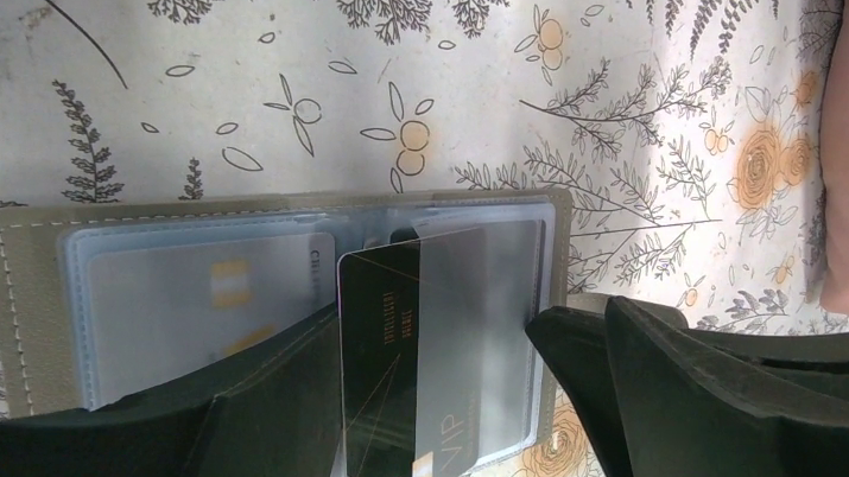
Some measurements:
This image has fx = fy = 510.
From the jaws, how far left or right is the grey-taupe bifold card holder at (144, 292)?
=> 78 mm left.
